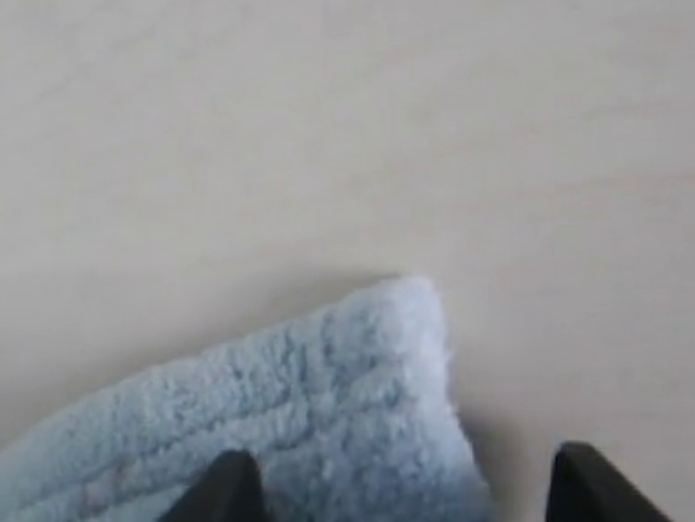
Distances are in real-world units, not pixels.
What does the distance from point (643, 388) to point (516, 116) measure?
1.60 inches

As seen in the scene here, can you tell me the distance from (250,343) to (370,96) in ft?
0.133

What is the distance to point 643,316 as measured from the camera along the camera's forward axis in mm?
117

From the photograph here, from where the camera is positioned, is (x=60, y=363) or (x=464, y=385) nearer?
(x=464, y=385)

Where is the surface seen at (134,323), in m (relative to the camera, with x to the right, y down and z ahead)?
(-0.035, 0.010, 0.152)

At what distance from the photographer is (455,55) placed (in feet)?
0.389

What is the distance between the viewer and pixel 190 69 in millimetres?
135

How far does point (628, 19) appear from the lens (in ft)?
0.356

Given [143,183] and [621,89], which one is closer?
[621,89]

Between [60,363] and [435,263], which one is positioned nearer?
[435,263]

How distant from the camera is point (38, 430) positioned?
0.498ft

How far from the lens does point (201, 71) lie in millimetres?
135

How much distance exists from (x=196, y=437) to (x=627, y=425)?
6.3cm

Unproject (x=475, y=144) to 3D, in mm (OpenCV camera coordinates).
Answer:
(17, -16, 120)

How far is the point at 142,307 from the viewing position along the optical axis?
150mm

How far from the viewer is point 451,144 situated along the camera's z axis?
0.122 meters
